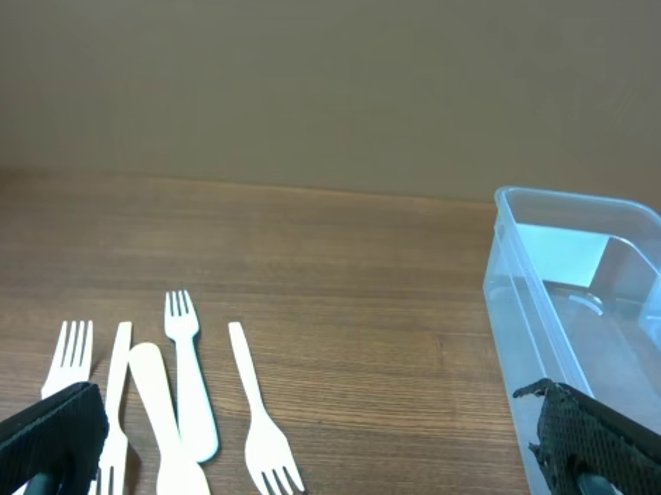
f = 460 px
Which side of the white handle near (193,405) do I put my fingers on to slide it farther from the gripper, left or right, in the camera view?
A. left
B. right
B. right
If a hand at the photo's centre reaches for the white handle, does it go right or left?
A. left
B. right
A. left
